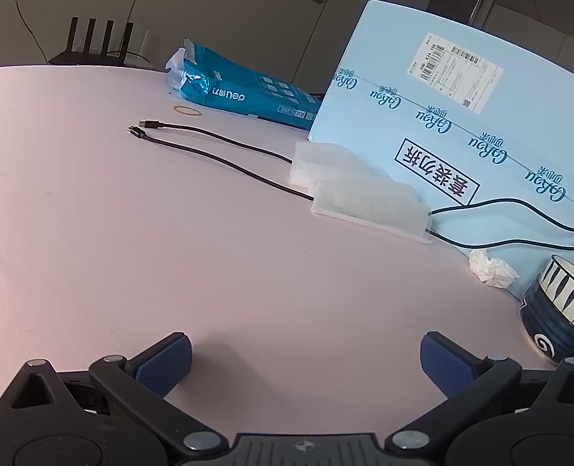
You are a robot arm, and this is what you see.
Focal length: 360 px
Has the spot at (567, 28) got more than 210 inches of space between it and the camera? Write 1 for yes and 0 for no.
0
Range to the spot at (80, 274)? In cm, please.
15.4 centimeters
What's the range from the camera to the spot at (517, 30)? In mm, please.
2765 millimeters
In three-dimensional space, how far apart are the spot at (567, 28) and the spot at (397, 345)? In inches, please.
157.7 inches
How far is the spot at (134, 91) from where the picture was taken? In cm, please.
47.8 centimeters
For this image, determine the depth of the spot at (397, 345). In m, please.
0.197 meters
